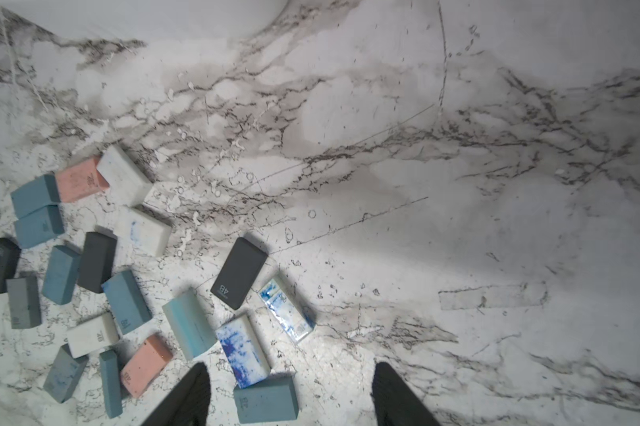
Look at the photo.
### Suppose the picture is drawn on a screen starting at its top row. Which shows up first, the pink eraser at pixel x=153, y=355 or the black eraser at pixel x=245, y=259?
The black eraser.

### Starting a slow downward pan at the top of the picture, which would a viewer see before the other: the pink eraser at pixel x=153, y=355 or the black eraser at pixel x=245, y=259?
The black eraser.

